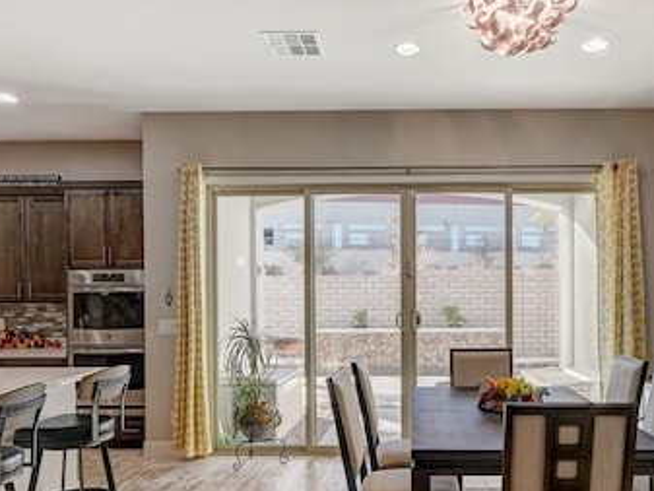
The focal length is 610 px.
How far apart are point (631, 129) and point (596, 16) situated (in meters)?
1.97

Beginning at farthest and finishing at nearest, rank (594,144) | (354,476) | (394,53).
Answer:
(594,144) > (394,53) > (354,476)

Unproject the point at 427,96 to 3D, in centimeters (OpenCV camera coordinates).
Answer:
(81, -116, 487)

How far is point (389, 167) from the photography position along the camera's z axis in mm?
5265

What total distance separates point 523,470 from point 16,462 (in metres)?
2.25

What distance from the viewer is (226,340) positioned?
18.3 ft

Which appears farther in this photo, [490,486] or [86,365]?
[86,365]

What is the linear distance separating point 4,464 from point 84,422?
85 centimetres

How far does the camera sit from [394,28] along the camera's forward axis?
12.1 feet

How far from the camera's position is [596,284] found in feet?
16.6

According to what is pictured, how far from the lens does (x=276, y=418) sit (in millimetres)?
5178

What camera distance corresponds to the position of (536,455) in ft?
6.47

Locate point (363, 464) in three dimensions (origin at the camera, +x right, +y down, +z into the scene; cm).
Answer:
(20, 115, 312)

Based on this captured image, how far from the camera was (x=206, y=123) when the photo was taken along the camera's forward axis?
555 centimetres

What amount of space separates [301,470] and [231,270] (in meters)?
1.88

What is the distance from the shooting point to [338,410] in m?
2.69

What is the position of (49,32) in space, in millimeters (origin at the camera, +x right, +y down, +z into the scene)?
(-1590, -1226, 3952)

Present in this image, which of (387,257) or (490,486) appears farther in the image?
(387,257)

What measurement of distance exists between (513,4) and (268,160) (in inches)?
116

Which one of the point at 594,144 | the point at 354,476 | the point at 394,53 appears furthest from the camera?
the point at 594,144

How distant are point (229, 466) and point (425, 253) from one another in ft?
7.97

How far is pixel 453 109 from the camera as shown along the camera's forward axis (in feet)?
17.1

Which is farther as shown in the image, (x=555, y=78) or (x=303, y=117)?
(x=303, y=117)
